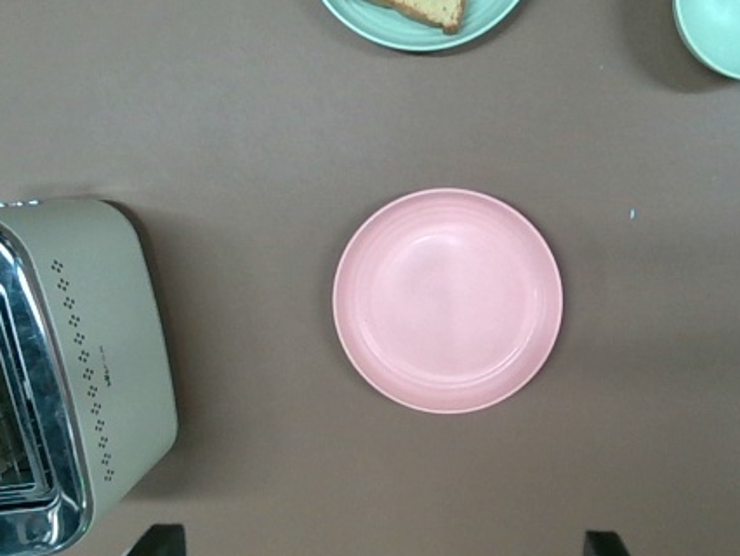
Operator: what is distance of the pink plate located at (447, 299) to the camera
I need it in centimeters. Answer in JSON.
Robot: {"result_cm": 60.0}
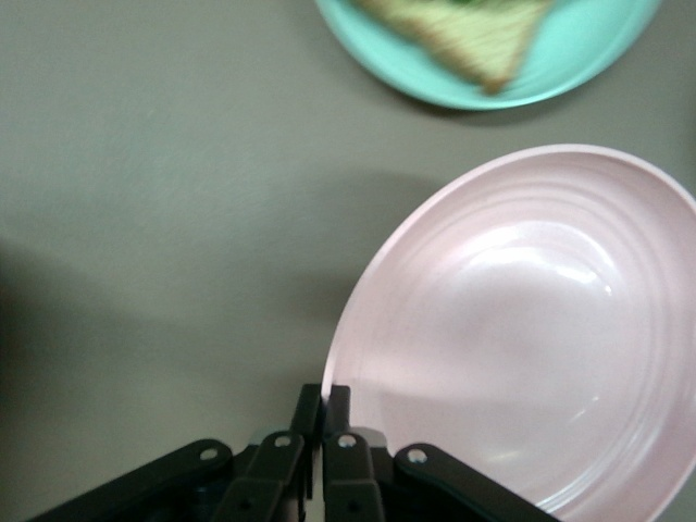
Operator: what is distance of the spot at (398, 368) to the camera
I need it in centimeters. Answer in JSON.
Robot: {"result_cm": 17.4}
